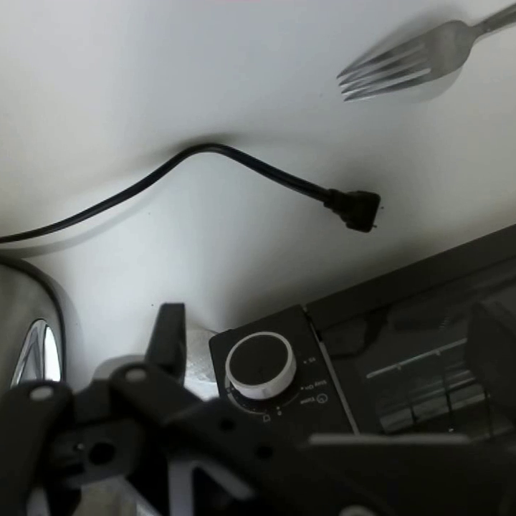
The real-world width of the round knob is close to 1.6 inches.
